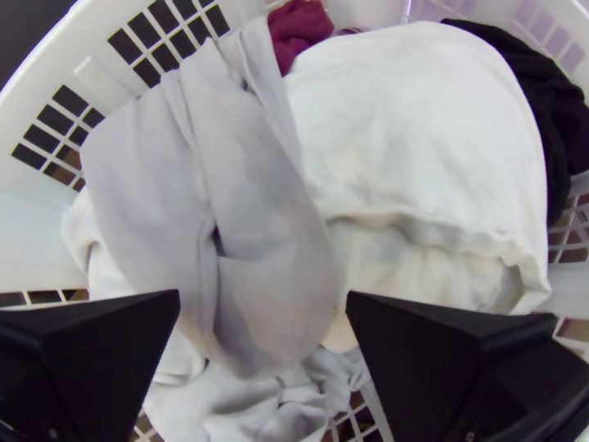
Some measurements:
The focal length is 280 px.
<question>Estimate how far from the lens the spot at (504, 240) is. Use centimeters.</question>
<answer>11.6 cm</answer>
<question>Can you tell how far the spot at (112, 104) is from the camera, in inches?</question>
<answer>7.6 in</answer>
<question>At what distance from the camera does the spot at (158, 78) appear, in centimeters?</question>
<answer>21.2 cm</answer>
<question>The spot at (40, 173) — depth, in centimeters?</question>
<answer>17.3 cm</answer>
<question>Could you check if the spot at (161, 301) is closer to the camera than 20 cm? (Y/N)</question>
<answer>Y</answer>
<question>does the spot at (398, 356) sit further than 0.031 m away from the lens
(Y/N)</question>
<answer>Y</answer>
